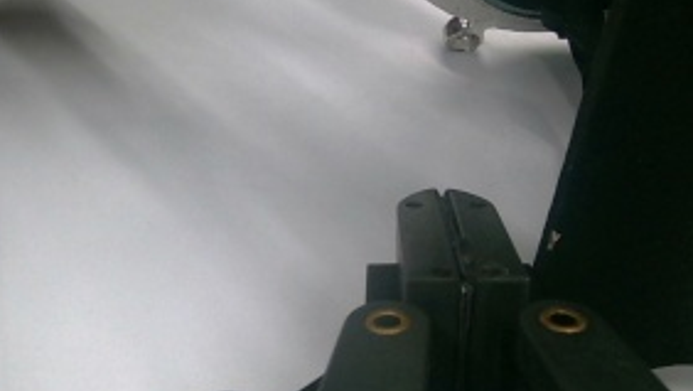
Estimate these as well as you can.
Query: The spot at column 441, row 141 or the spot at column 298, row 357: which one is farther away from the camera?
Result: the spot at column 441, row 141
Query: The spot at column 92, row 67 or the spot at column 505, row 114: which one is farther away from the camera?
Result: the spot at column 92, row 67
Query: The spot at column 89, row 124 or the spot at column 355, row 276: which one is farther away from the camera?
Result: the spot at column 89, row 124
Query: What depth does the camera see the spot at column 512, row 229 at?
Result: about 127 mm
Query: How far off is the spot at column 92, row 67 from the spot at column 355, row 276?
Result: about 112 mm
